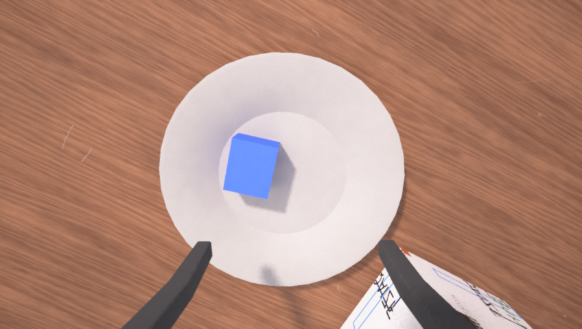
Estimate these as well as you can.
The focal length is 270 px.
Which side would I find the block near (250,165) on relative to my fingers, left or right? Going by the photo, left.
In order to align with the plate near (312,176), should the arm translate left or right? Right, no doubt.
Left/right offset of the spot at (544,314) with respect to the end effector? For the spot at (544,314): 205 millimeters to the right.
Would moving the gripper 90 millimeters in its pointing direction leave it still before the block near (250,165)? No
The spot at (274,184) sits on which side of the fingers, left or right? I'm going with left.
